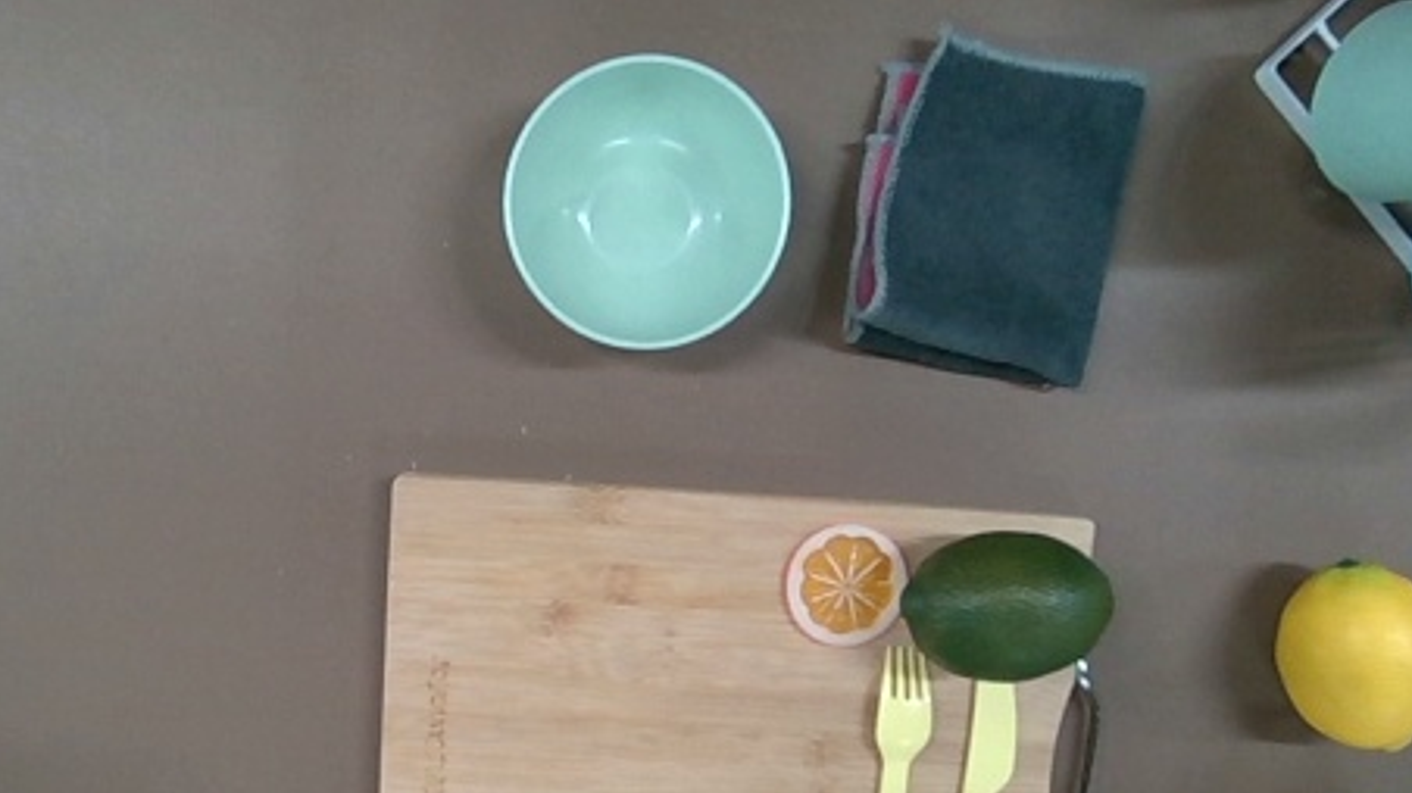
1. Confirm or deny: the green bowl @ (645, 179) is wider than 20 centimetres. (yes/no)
No
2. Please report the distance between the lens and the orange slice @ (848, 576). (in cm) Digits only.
56
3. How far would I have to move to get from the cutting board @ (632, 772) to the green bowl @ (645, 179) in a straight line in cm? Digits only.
28
